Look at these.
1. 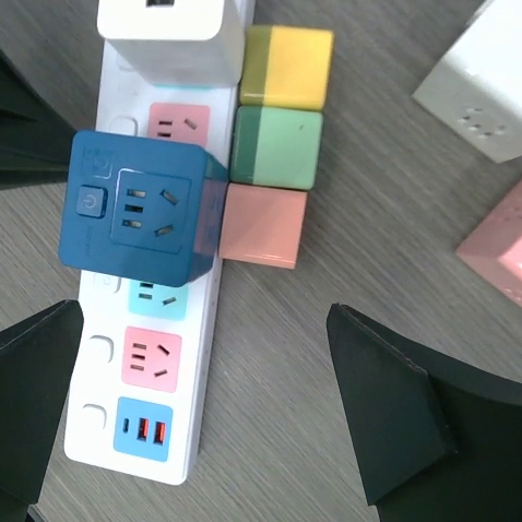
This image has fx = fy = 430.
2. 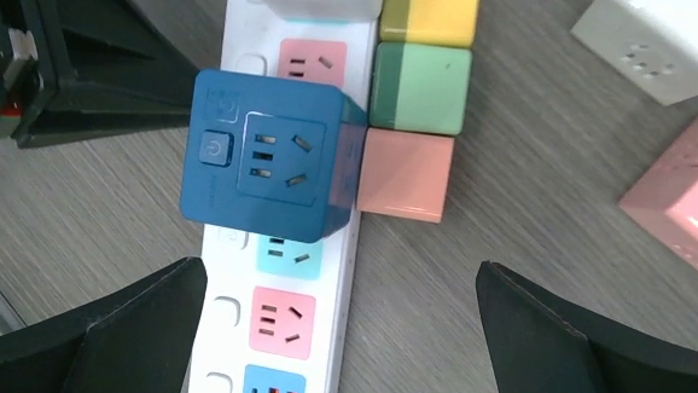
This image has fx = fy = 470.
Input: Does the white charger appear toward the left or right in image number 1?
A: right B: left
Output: A: right
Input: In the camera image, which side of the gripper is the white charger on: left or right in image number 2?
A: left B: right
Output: B: right
